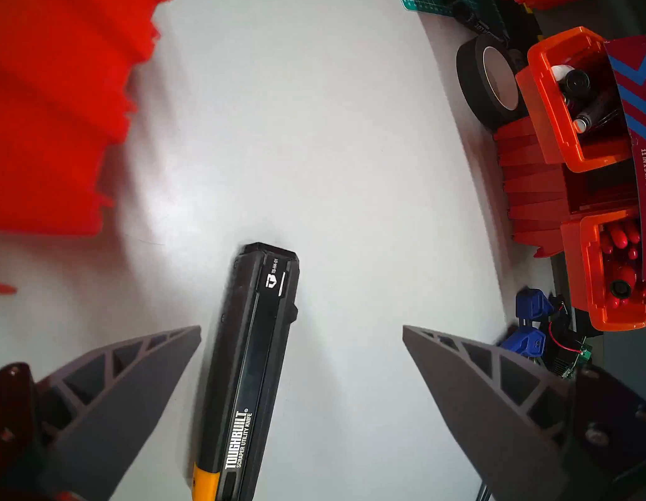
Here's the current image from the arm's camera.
Depth of the spot at pixel <509, 7> from the viewer (cm)? Just the number. Answer: 39.2
Please identify which of the spot at pixel <540, 327> and the spot at pixel <366, 155> is nearest the camera. Answer: spot at pixel <366, 155>
camera to the spot at pixel <339, 182> distance pls
(Unit: cm) Just the number. Answer: 22.9
What is the distance between the camera and the spot at pixel <163, 29> (cm)? Just the number. Answer: 16.3
What's the distance from my viewpoint to the spot at pixel <324, 195> (cm)? Just the number. Answer: 22.1
